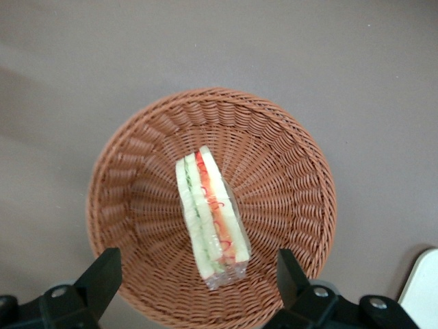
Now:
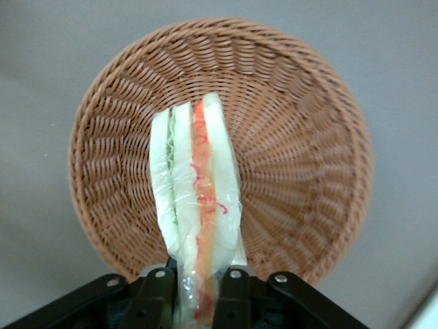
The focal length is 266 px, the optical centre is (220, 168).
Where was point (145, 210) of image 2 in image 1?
[152, 247]
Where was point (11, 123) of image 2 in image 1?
[27, 181]
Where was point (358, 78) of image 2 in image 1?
[315, 121]
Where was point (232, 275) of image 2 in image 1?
on the gripper
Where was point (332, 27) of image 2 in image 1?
[290, 86]
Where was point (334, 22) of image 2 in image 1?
[291, 82]
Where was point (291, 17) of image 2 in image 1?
[259, 80]
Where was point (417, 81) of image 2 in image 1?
[358, 121]
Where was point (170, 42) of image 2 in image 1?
[169, 108]
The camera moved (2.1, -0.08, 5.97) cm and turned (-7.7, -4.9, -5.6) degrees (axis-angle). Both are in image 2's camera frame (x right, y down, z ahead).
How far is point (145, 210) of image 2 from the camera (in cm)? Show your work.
Same point in image 1: (152, 247)
Lens distortion: small
With the camera's turn undone = (152, 247) rotated by (7.7, 4.9, 5.6) degrees = (172, 203)
Disparity in x = 172 - 145 = 27 px
Pixels from centre = 172 - 220 = -48 px
Depth = (focal length * move right - pixels from centre * move ahead) / disparity = (266 * 2.1 - (-48) * 5.97) / 27 = (558.6 - (-286.56)) / 27 = 845.16 / 27 = 31.3 cm
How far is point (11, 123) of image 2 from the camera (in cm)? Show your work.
Same point in image 1: (27, 181)
Lens distortion: small
With the camera's turn undone = (27, 181) rotated by (7.7, 4.9, 5.6) degrees = (60, 129)
Disparity in x = 60 - 11 = 49 px
Pixels from centre = 60 - 220 = -160 px
Depth = (focal length * move right - pixels from centre * move ahead) / disparity = (266 * 2.1 - (-160) * 5.97) / 49 = (558.6 - (-955.2)) / 49 = 1513.8 / 49 = 30.9 cm
